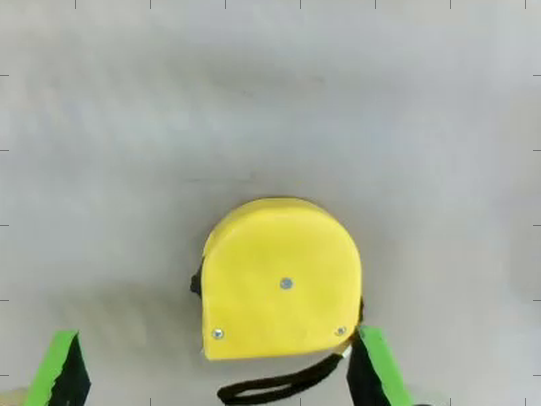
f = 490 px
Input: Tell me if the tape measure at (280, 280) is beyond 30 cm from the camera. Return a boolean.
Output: false
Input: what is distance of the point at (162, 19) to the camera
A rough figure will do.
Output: The depth of the point at (162, 19) is 17 cm.
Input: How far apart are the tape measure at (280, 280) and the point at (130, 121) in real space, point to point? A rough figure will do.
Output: Taking depth into account, the tape measure at (280, 280) and the point at (130, 121) are 8 cm apart.
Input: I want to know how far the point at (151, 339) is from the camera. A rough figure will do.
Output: From the viewpoint of this photo, the point at (151, 339) is 19 cm away.
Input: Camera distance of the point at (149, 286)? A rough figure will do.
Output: The point at (149, 286) sits 19 cm from the camera.
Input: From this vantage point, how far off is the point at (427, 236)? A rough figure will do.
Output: The point at (427, 236) has a depth from the camera of 20 cm.
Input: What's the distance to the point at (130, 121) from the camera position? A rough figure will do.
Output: The camera's distance to the point at (130, 121) comes out to 17 cm.
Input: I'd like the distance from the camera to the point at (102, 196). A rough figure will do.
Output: The scene depth at the point at (102, 196) is 18 cm.
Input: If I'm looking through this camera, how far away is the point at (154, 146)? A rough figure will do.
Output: The camera is separated from the point at (154, 146) by 18 cm.
